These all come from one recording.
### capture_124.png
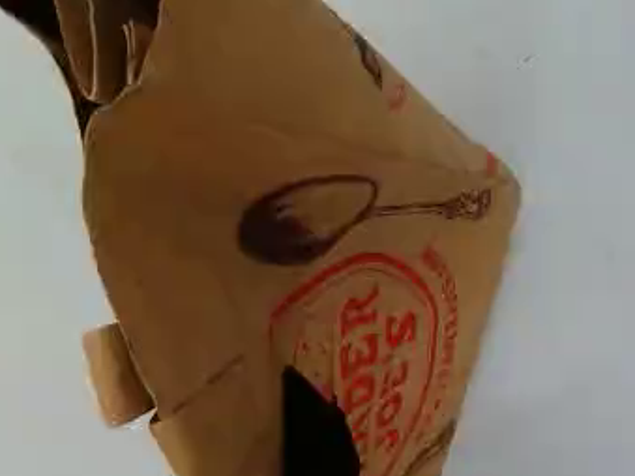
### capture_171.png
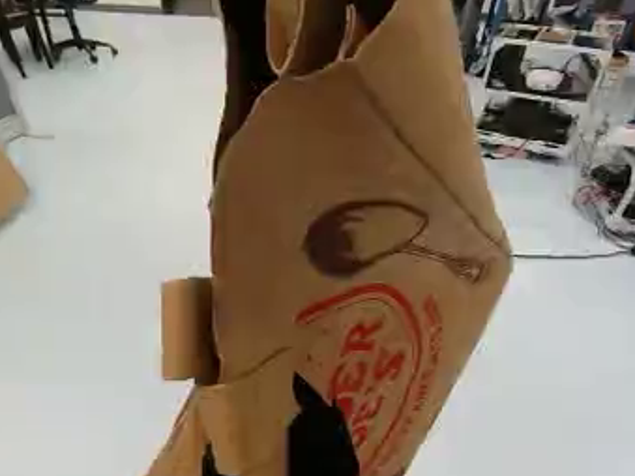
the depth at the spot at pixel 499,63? Approximately 274.2 centimetres.
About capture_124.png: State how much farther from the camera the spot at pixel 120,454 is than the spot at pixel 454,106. 6.1 centimetres.
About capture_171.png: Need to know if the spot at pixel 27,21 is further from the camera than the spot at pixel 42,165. Yes
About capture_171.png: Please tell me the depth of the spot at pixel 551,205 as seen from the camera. The camera is 233.4 centimetres from the spot at pixel 551,205.
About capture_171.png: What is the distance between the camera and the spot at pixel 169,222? 198.8 centimetres or so.
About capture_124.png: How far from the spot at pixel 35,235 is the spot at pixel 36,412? Around 21.1 centimetres.
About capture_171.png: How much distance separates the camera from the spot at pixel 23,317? Roughly 140.1 centimetres from the viewpoint.
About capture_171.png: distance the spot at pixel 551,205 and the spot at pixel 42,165 It comes to 268.2 centimetres.
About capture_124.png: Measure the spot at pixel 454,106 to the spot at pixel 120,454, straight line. Around 48.8 centimetres.
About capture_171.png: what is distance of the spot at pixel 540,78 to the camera I'd estimate 270.2 centimetres.
